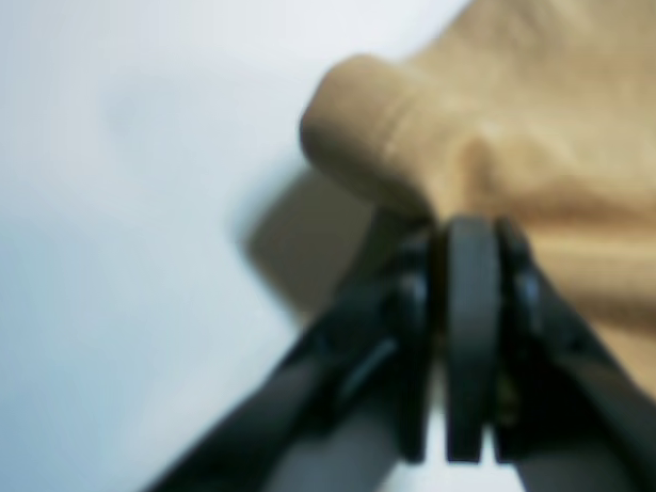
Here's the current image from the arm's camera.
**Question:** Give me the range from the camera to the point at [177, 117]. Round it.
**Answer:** Measured from the camera, the point at [177, 117] is 16 cm away.

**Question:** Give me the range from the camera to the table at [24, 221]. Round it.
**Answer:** Measured from the camera, the table at [24, 221] is 16 cm away.

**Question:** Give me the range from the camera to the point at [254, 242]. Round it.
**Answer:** Measured from the camera, the point at [254, 242] is 16 cm away.

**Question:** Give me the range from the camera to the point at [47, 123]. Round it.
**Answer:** Measured from the camera, the point at [47, 123] is 17 cm away.

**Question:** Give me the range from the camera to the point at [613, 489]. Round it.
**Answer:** Measured from the camera, the point at [613, 489] is 6 cm away.

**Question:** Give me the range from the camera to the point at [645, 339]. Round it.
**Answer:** Measured from the camera, the point at [645, 339] is 14 cm away.

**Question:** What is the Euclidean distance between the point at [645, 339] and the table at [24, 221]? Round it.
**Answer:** Taking depth into account, the point at [645, 339] and the table at [24, 221] are 16 cm apart.

